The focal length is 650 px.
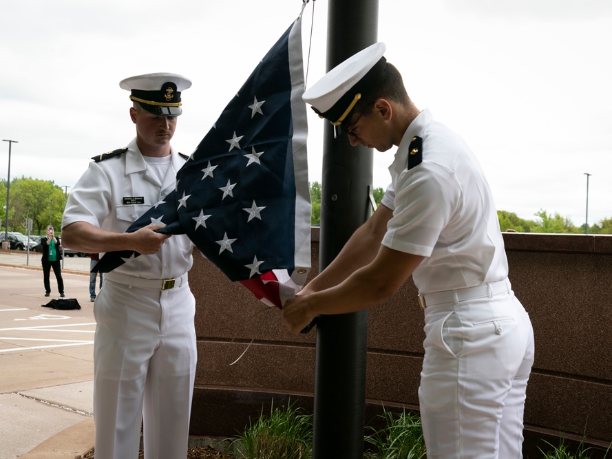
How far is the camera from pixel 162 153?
3216 millimetres

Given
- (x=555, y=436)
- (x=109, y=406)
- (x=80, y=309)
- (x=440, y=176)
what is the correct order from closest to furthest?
(x=440, y=176)
(x=109, y=406)
(x=555, y=436)
(x=80, y=309)

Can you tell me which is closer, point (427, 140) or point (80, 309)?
point (427, 140)

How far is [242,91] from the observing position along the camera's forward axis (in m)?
3.08

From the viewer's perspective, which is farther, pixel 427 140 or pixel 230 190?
pixel 230 190

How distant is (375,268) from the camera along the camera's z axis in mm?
2292

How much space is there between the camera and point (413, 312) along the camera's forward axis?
4.62m

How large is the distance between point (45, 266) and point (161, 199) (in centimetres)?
1406

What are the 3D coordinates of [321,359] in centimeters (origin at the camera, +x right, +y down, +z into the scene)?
(8, 63, 318)

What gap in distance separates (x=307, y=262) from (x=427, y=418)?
3.04 ft

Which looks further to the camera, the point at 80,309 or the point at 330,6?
the point at 80,309

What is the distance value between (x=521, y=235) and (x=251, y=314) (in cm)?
202

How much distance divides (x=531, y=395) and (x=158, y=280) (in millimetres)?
2615

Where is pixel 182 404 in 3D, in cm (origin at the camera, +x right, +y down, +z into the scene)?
(-59, 84, 311)

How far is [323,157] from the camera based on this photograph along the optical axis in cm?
322

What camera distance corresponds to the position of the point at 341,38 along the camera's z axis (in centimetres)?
303

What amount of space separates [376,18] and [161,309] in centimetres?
169

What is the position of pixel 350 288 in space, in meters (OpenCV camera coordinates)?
(0.16, 0.22, 2.39)

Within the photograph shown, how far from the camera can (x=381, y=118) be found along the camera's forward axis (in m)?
2.40

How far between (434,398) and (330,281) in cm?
91

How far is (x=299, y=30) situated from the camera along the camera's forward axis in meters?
3.02

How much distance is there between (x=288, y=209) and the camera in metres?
2.94

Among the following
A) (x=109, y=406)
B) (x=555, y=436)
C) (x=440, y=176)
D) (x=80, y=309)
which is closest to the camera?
(x=440, y=176)
